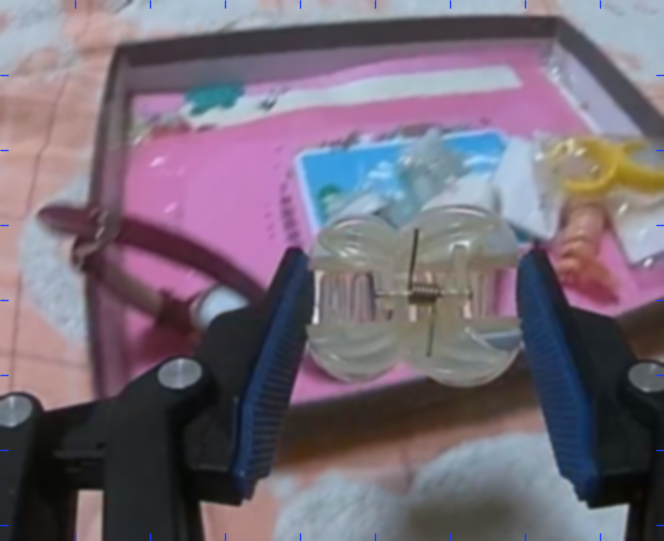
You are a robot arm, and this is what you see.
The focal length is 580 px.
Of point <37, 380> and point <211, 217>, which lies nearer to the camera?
point <37, 380>
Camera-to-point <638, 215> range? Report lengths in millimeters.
267
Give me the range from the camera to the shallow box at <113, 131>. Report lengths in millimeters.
281
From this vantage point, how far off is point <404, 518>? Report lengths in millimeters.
204
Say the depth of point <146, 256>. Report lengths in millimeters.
259
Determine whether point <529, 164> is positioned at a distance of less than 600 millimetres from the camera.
yep
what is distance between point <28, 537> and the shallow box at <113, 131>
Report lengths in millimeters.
255
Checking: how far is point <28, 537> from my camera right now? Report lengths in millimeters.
61
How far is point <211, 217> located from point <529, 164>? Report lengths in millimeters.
166
